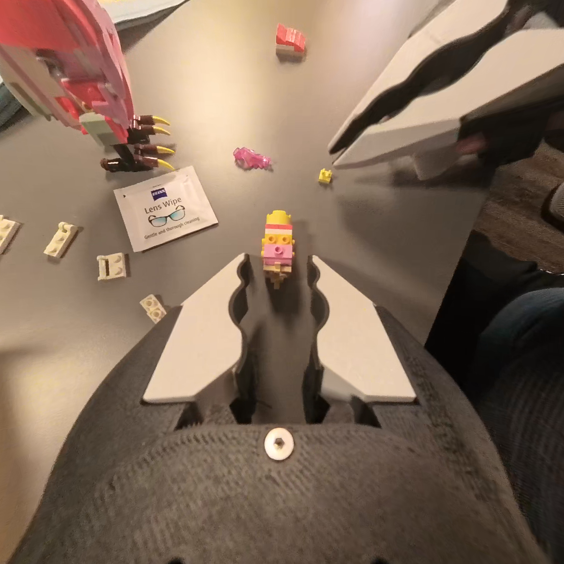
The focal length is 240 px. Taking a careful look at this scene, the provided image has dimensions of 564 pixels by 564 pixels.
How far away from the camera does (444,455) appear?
0.052m

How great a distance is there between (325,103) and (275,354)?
200 millimetres

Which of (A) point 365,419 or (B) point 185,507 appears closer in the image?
(B) point 185,507

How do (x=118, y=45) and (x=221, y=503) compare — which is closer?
(x=221, y=503)

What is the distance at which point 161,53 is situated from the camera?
202mm

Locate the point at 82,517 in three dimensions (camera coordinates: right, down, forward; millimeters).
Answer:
(-35, 41, 41)

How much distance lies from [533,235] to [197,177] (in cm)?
130.1

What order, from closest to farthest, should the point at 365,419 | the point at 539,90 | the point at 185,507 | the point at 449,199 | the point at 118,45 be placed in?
the point at 185,507 → the point at 365,419 → the point at 539,90 → the point at 118,45 → the point at 449,199

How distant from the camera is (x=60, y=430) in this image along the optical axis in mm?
123

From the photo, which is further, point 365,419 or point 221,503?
point 365,419

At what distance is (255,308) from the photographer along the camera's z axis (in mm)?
146

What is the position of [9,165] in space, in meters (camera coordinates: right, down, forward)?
(-0.189, -0.081, 0.165)

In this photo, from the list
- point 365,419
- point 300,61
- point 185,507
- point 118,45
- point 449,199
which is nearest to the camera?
point 185,507

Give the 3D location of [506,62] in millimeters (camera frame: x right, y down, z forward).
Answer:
(98, -96, 103)

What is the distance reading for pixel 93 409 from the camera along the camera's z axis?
60 millimetres

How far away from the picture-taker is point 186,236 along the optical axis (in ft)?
0.516

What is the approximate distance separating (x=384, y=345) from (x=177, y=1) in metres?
0.337

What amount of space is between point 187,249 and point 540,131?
19.5 centimetres

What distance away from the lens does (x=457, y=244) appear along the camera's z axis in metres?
0.164

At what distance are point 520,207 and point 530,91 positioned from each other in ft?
4.091

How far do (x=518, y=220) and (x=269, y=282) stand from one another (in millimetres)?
1268

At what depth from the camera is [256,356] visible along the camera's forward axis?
0.453 feet

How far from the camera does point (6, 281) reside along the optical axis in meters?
0.143
